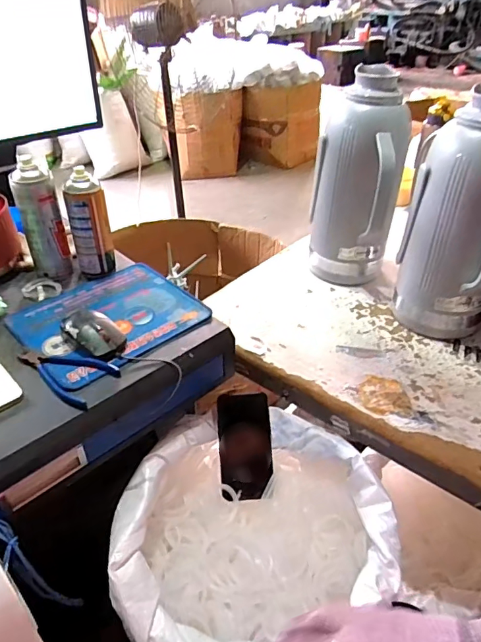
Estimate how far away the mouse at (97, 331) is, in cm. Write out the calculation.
Edge pixels: (69, 314), (123, 352)
Actual size across the view ≈ 9.6 cm
Size in pixels = √((123 - 69)² + (352 - 314)²) = 66 px
Focal length ≈ 460 px
Depth = focal length × actual size / size in pixels = 460 × 9.6 / 66 = 66.9 cm
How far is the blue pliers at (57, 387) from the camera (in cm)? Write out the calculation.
Edge pixels: (25, 364), (113, 364)
Actual size across the view ≈ 12.0 cm
Size in pixels = 113 - 25 = 88 px
Depth = focal length × actual size / size in pixels = 460 × 12.0 / 88 = 62.7 cm
